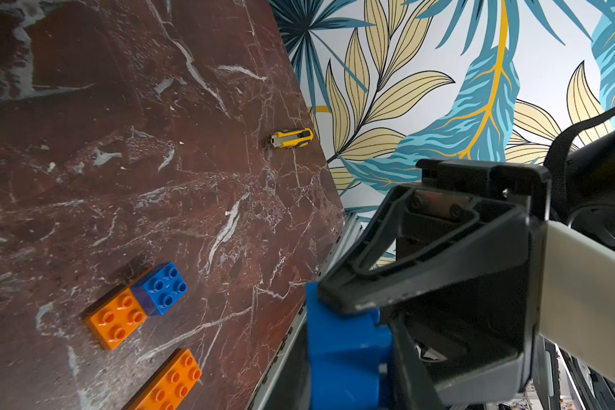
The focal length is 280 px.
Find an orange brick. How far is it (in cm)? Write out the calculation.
Position in the image: (119, 316)
Endpoints: (105, 304), (129, 334)
Size in pixels = sqrt((129 - 105)**2 + (334 - 304)**2) = 38 px
Physical size ~ 3.1 cm
Distance = focal length * physical size / size in pixels = 280 * 3.1 / 38 = 22.8 cm
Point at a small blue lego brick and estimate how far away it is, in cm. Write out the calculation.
Position in the image: (158, 288)
Endpoints: (148, 272), (172, 305)
Size in pixels = sqrt((172 - 148)**2 + (305 - 272)**2) = 41 px
Physical size ~ 3.5 cm
Distance = focal length * physical size / size in pixels = 280 * 3.5 / 41 = 23.9 cm
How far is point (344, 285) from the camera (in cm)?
8.9
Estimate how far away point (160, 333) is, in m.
0.28
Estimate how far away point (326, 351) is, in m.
0.07
